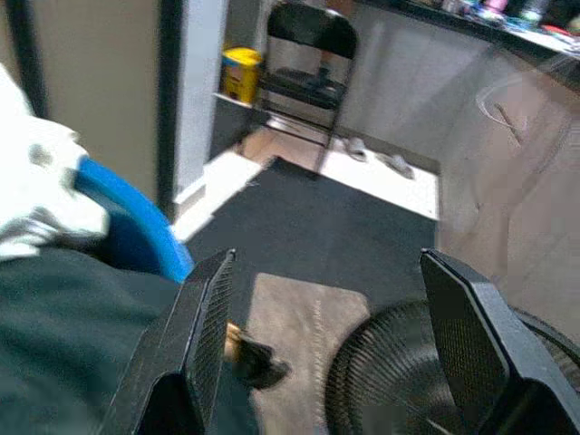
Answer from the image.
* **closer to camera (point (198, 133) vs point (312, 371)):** point (312, 371)
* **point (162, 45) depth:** 88.3 centimetres
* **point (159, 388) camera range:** 6.4 centimetres
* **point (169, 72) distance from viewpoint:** 91.2 centimetres
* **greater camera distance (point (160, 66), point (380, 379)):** point (160, 66)
